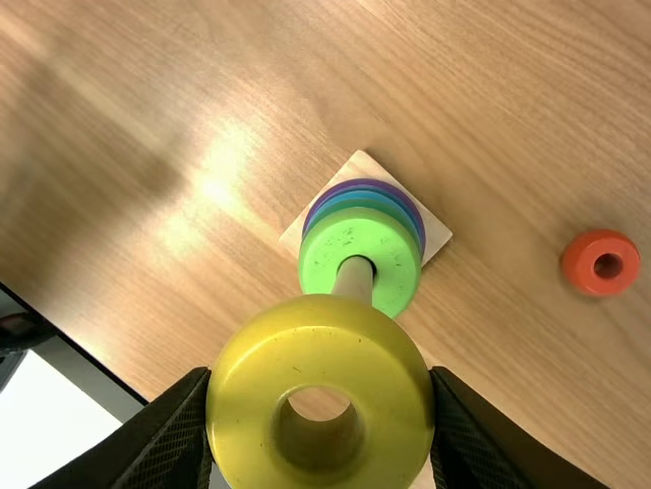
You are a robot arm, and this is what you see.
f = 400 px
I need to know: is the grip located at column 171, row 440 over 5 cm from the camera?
Yep.
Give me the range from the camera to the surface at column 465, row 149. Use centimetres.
26.4 cm.
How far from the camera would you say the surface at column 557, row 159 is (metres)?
0.258 m.
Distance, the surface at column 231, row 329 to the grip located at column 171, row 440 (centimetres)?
24.6 cm.
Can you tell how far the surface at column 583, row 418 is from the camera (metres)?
0.289 m.
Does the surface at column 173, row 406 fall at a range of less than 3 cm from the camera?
Nope.
